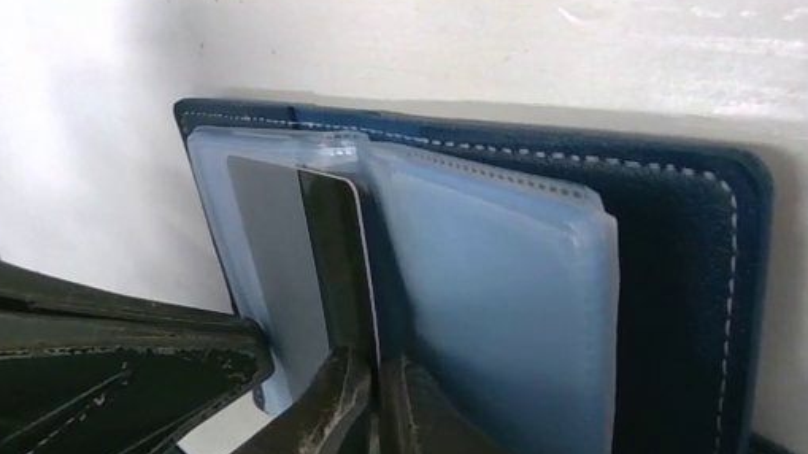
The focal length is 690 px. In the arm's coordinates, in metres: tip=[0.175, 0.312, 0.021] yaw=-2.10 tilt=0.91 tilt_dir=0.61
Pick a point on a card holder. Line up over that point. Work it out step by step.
Card holder: pixel (686, 191)
Spot straight below the gripper: (387, 358)
Offset right in the image ~ 0.054 m
Offset up in the image ~ 0.057 m
Image right, in the arm's axes = (cos(yaw), sin(yaw)) = (cos(-2.10), sin(-2.10)) = (-0.505, -0.863)
Image up, in the arm's axes = (-sin(yaw), cos(yaw)) = (0.863, -0.505)
Move = offset right * image right + offset up * image up = 0.054 * (-0.505, -0.863) + 0.057 * (0.863, -0.505) = (0.022, -0.075) m
Target = tip + move = (0.175, 0.312) + (0.022, -0.075) = (0.197, 0.237) m
Length of the move = sqrt(0.022**2 + (-0.075)**2) = 0.078 m
Lined up before moving (within 0.02 m)? 0.078 >= 0.02, so no
